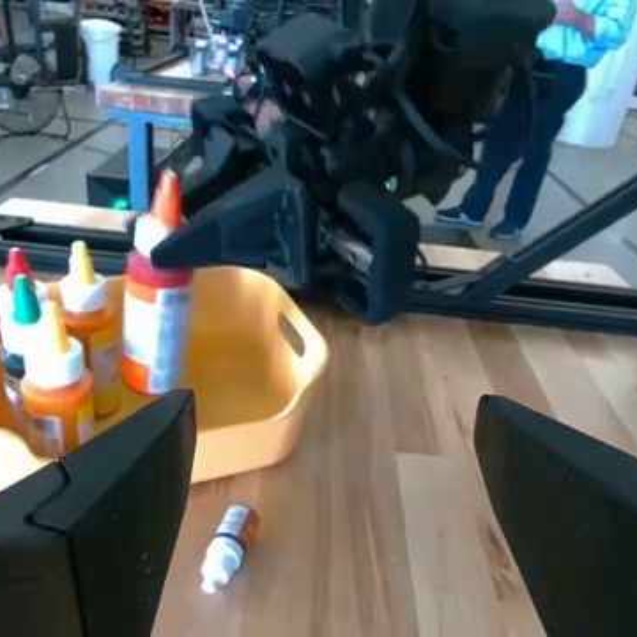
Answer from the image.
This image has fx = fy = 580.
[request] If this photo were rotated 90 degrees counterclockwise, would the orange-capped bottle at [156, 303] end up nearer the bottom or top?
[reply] bottom
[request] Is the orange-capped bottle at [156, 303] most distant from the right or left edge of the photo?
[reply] right
